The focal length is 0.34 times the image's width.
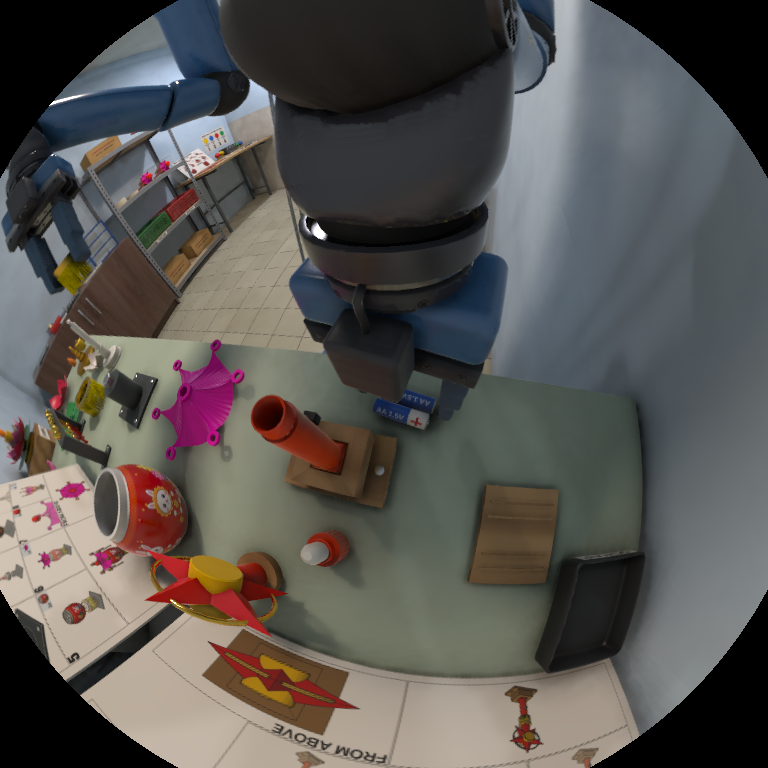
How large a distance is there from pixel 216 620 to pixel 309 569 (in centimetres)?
10.8

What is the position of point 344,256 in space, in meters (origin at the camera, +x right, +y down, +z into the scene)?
(-0.011, -0.036, 0.068)

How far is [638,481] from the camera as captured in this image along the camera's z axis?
0.169m

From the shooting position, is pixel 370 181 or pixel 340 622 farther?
pixel 340 622

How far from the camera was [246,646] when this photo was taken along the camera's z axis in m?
0.121

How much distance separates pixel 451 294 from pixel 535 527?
198 millimetres

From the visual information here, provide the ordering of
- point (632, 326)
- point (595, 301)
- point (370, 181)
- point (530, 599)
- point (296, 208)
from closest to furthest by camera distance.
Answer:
1. point (370, 181)
2. point (530, 599)
3. point (632, 326)
4. point (595, 301)
5. point (296, 208)

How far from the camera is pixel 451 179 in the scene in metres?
0.046

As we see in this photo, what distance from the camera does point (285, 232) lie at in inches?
75.80

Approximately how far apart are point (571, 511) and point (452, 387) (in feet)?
0.564

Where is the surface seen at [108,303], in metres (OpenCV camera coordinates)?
(-1.900, -0.555, 1.024)

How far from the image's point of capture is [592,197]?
10.54 inches

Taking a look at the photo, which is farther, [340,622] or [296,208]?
[296,208]

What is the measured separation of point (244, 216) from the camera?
234.4 centimetres

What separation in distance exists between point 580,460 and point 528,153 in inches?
36.68

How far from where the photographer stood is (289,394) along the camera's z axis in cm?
25.9

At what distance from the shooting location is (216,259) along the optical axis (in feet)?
6.362

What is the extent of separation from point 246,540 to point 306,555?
4.22 inches

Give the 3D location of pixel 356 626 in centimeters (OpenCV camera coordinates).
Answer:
(-2.3, 20.4, 15.3)

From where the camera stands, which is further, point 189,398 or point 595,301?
point 595,301

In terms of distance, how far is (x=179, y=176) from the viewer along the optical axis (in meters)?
1.467

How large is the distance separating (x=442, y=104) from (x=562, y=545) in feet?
0.921

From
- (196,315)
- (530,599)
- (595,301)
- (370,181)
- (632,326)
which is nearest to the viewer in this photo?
(370,181)
